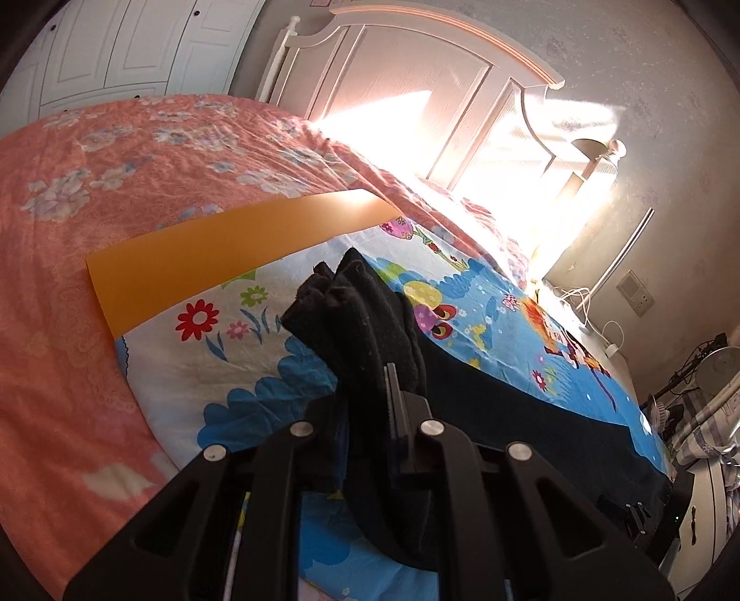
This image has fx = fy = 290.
The spot at pixel (418, 187) from the white headboard at (416, 92), distance (centimetres)? Just the number. 41.1
What's the z-distance of the white headboard at (416, 92) from the camera (centimetres)? Just the number. 78.2
How far off is the spot at pixel (418, 187) from whoever took this picture (centimetres)? Just the number. 75.3
in the picture how much farther away the spot at pixel (379, 545) is than the spot at pixel (276, 458)
Measure in centimetres. Just the number. 8.0
Of the spot at pixel (468, 263) and the spot at pixel (293, 252), which sits deeper in the scene? spot at pixel (468, 263)
Let me know whether the spot at pixel (437, 191) is farther from the camera than 110 cm. Yes or no? no
